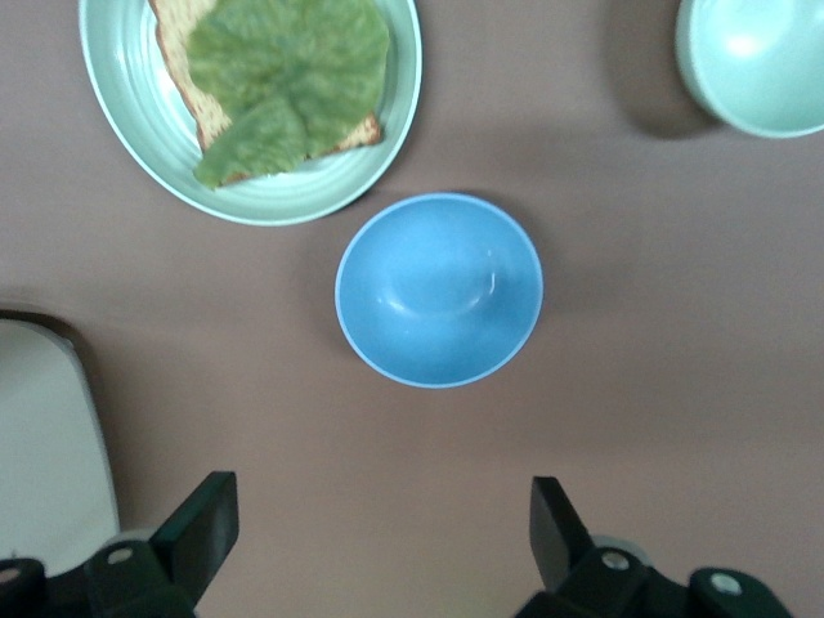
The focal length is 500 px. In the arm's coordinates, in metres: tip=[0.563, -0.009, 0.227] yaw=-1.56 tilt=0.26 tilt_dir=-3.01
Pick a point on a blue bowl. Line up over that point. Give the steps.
Blue bowl: at (439, 290)
Spot straight below the gripper: (391, 299)
Error right in the image ≈ 0.036 m
Error up in the image ≈ 0.005 m
Image right, in the arm's axes = (cos(yaw), sin(yaw)) = (cos(-1.56), sin(-1.56)) = (0.011, -1.000)
Image up, in the arm's axes = (-sin(yaw), cos(yaw)) = (1.000, 0.011)
Move = error right * image right + error up * image up = 0.036 * (0.011, -1.000) + 0.005 * (1.000, 0.011) = (0.005, -0.036) m
Target = tip + move = (0.563, -0.009) + (0.005, -0.036) = (0.568, -0.045) m
Distance to move = sqrt(0.005^2 + (-0.036)^2) = 0.036 m
Lined up before the move (within 0.02 m)? 0.036 >= 0.02, so no
